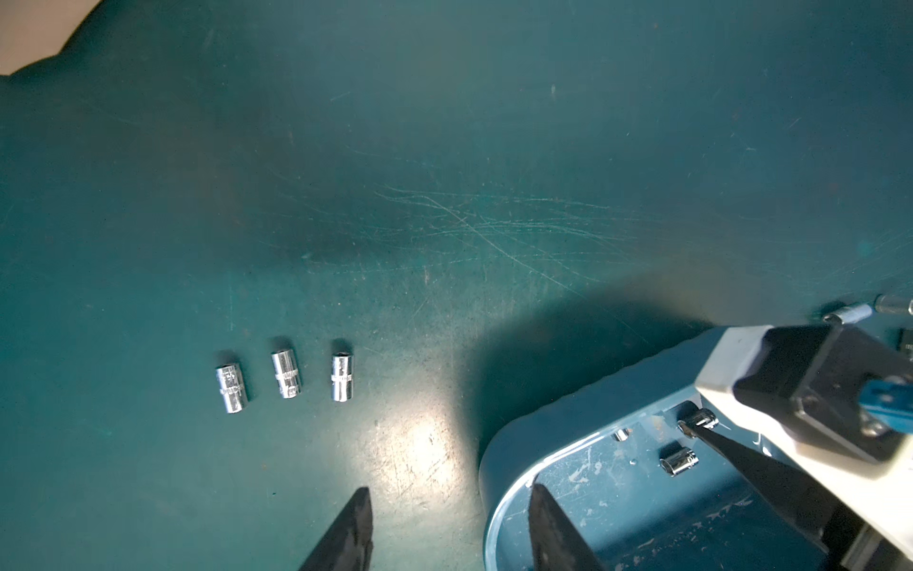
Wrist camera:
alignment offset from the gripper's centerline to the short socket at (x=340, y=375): Left by 2.6 inches, down by 1.4 inches
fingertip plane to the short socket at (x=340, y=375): 3.4 inches
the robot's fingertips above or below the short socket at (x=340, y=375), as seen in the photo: Below
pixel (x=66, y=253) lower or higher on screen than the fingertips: Higher
